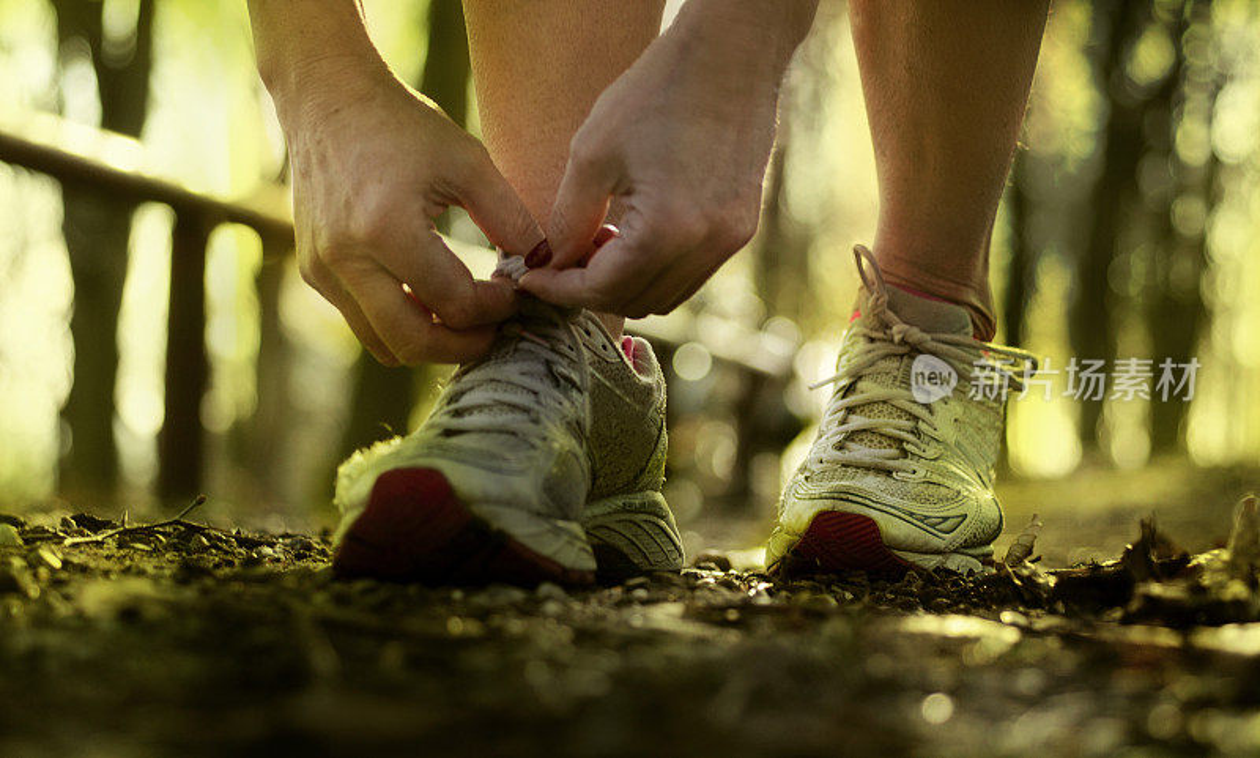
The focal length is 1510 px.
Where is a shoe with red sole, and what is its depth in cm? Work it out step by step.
Position in the image: (520, 468)
Opposite edges: (334, 557), (662, 402)
Span in the image = sqrt((662 - 334)^2 + (557 - 402)^2) = 363 px
Physical span: about 19.0 cm
Distance = focal length * physical span / span in the image = 1510 * 19.0 / 363 = 79.0 cm
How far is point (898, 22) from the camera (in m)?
1.016
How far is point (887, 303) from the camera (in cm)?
100.8
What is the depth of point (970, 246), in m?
1.009
